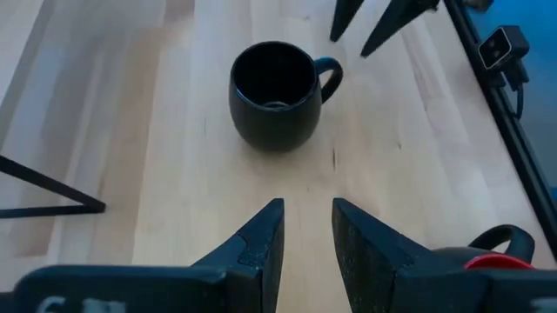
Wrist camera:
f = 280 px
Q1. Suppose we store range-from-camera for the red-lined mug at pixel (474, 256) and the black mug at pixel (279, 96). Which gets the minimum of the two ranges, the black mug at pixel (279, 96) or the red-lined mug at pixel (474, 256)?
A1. The red-lined mug

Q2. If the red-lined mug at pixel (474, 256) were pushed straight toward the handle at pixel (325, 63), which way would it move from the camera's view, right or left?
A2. Left

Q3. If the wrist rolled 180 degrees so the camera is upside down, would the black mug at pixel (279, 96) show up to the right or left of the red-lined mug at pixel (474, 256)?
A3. Right

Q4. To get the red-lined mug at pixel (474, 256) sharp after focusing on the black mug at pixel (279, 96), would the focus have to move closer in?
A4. Yes

